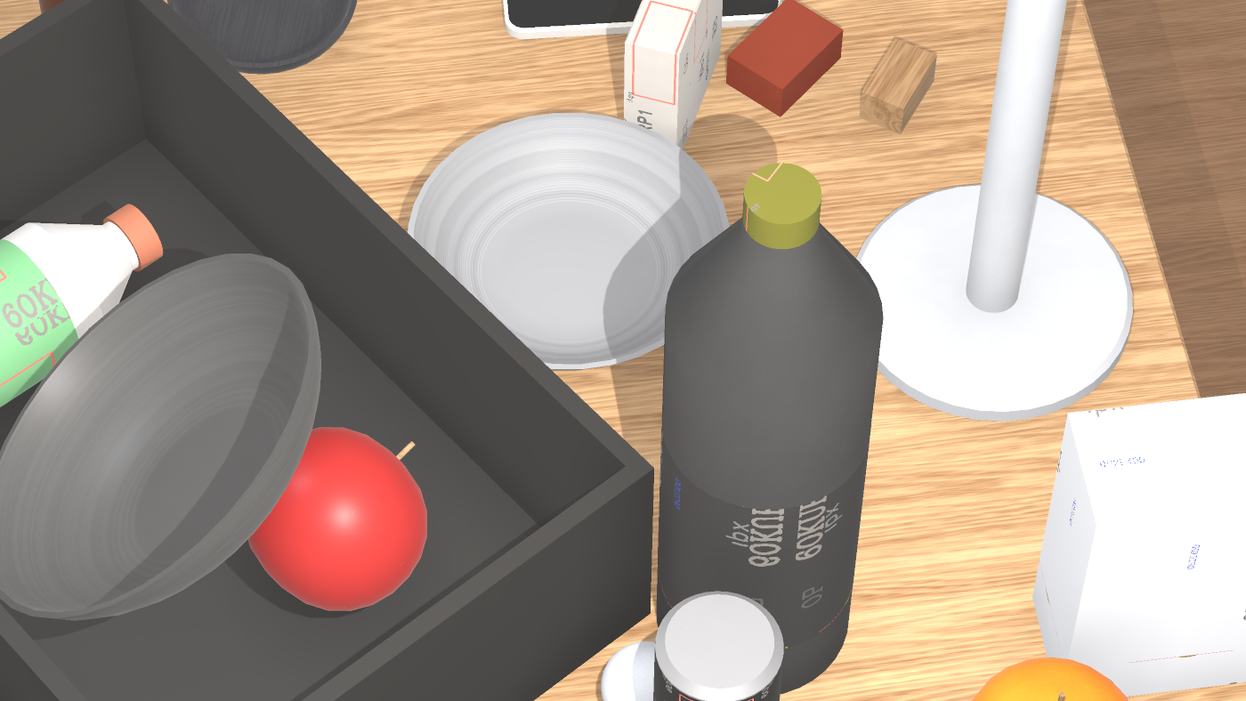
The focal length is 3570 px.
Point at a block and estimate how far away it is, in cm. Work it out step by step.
Location: (898, 86)
Endpoints: (875, 123), (920, 49)
Size in pixels = √((920 − 875)² + (123 − 49)²) = 87 px
Physical size ≈ 4.4 cm
Distance from the camera = focal length × physical size ÷ size in pixels = 3570 × 4.4 ÷ 87 = 180.6 cm
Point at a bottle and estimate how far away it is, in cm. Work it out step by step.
Location: (769, 419)
Endpoints: (662, 414), (869, 437)
Size in pixels = √((869 − 662)² + (437 − 414)²) = 208 px
Physical size ≈ 8.6 cm
Distance from the camera = focal length × physical size ÷ size in pixels = 3570 × 8.6 ÷ 208 = 147.6 cm
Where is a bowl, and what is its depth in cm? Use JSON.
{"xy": [570, 231], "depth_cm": 175.2}
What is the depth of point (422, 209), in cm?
172.8
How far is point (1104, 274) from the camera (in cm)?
172.7
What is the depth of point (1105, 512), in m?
1.49
